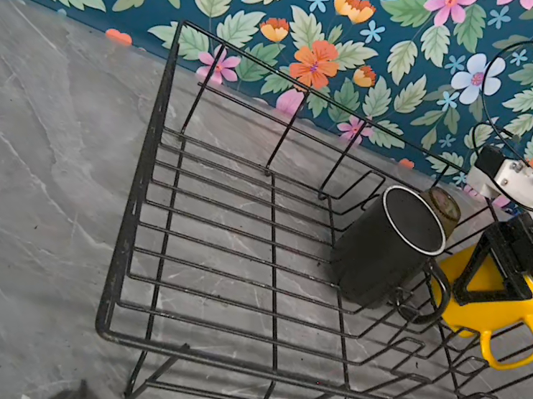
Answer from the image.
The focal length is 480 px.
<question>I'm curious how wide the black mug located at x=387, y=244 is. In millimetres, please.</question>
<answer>76</answer>
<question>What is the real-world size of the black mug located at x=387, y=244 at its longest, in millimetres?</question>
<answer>125</answer>
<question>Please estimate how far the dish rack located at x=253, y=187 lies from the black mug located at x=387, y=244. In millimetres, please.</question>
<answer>183</answer>
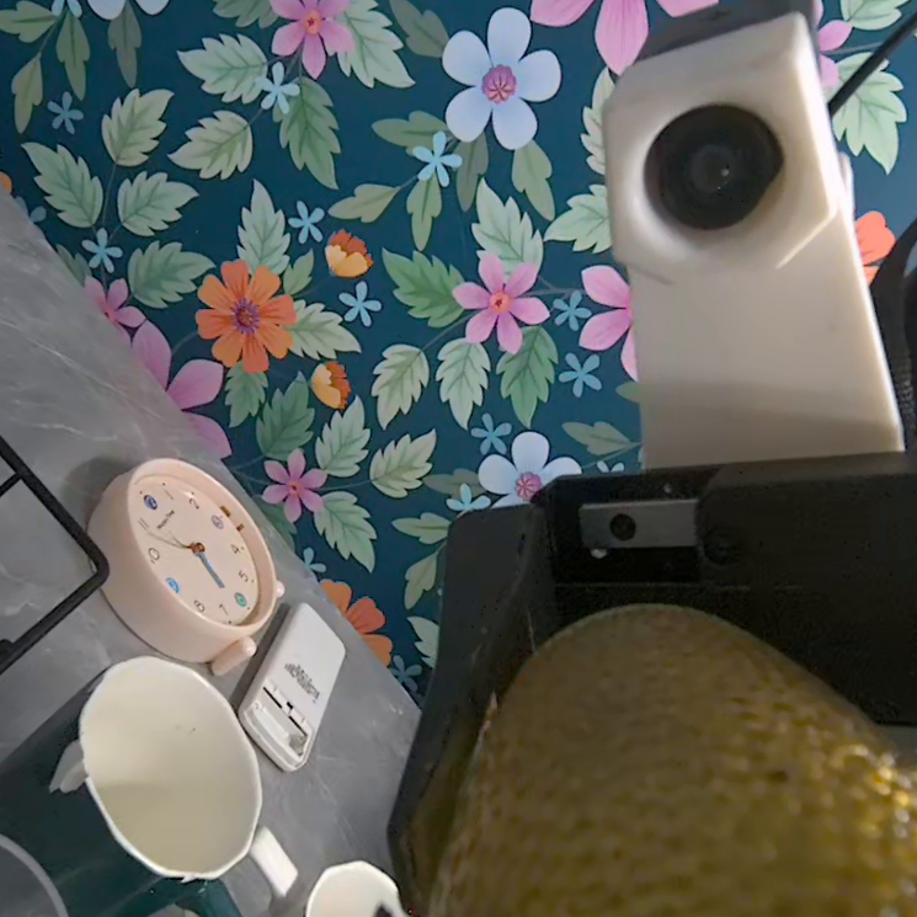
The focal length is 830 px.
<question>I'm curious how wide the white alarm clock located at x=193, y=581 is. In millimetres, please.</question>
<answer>126</answer>
